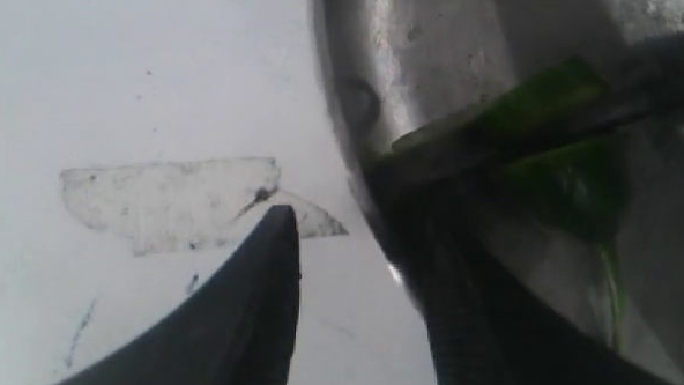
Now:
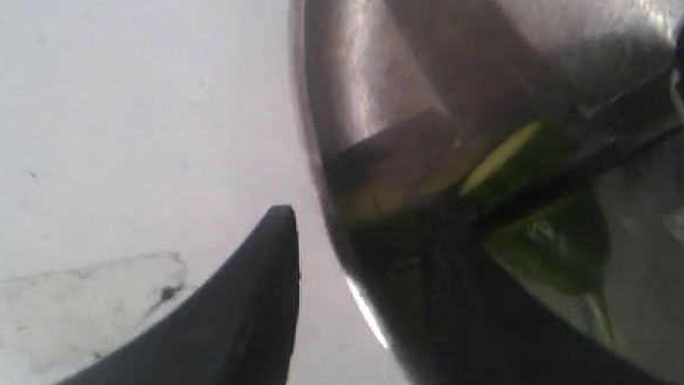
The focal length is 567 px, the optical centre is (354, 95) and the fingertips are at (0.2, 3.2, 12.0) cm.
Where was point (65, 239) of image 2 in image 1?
[171, 135]
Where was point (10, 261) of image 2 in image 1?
[120, 151]
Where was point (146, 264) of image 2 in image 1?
[244, 165]
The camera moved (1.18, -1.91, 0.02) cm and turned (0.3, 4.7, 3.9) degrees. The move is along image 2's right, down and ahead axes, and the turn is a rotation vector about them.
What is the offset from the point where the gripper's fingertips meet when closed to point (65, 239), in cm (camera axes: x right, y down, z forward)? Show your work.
In image 1: (171, 135)
Lens distortion: small
With the camera's turn undone = (171, 135) rotated by (-0.3, -4.7, -3.9) degrees = (121, 154)
Shift in y = 154 − 239 = -85 px
Pixels from centre = 154 − 95 = 59 px
Depth = (focal length × move down − pixels from centre × move ahead) / shift = (567 × (-1.91) − 59 × 0.02) / (-85) = (-1082.97 − 1.18) / (-85) = -1084.15 / (-85) = 12.8 cm
Right of the camera = (x − centre x) × depth / focal length = (65 − 354) × 12.8 / 567 = -6.5 cm
Down from the camera = (y − centre y) × depth / focal length = (239 − 95) × 12.8 / 567 = 3.3 cm
Offset = (right, down, depth) − fingertips = (-6.5, 3.3, 12.8) − (0.2, 3.2, 12.0) = (-6.7, 0.1, 0.8) cm
Is that point where the fingertips would close? no
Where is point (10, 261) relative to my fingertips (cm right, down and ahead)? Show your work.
In image 1: (120, 151)
Lens distortion: small
With the camera's turn undone = (120, 151) rotated by (-0.3, -4.7, -3.9) degrees = (68, 174)
Shift in y = 174 − 261 = -87 px
Pixels from centre = 174 − 95 = 79 px
Depth = (focal length × move down − pixels from centre × move ahead) / shift = (567 × (-1.91) − 79 × 0.02) / (-87) = (-1082.97 − 1.58) / (-87) = -1084.55 / (-87) = 12.5 cm
Right of the camera = (x − centre x) × depth / focal length = (10 − 354) × 12.5 / 567 = -7.6 cm
Down from the camera = (y − centre y) × depth / focal length = (261 − 95) × 12.5 / 567 = 3.7 cm
Offset = (right, down, depth) − fingertips = (-7.6, 3.7, 12.5) − (0.2, 3.2, 12.0) = (-7.8, 0.5, 0.5) cm
Is that point where the fingertips would close? no
